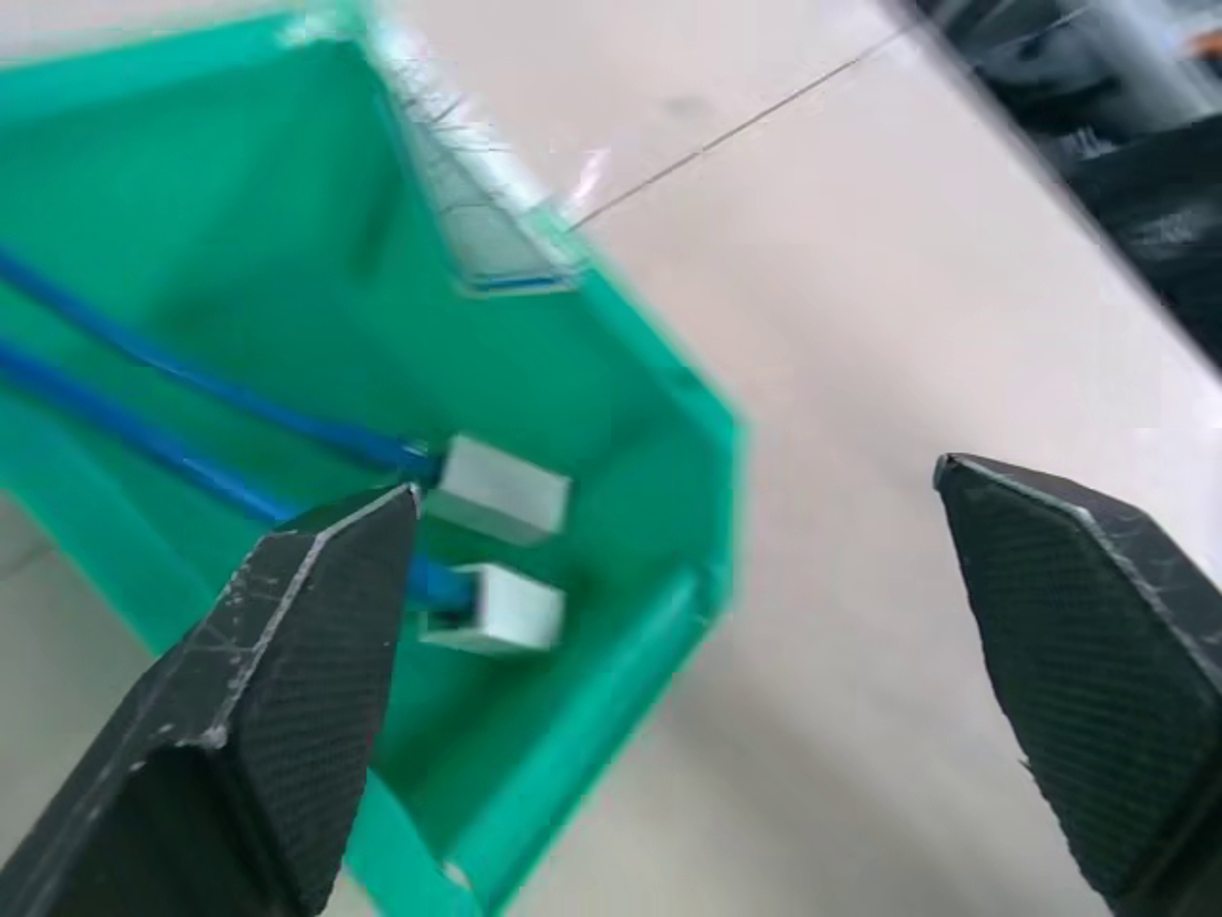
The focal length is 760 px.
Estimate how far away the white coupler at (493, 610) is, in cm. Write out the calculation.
Actual span ≈ 2.3 cm
Edges: (484, 655), (502, 569)
Apparent span = sqrt((502 - 484)^2 + (655 - 569)^2) = 88 px
Depth = focal length * actual span / apparent span = 760 * 2.3 / 88 = 19.9 cm
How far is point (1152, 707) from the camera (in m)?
0.062
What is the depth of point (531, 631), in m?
0.193
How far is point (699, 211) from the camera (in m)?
0.354
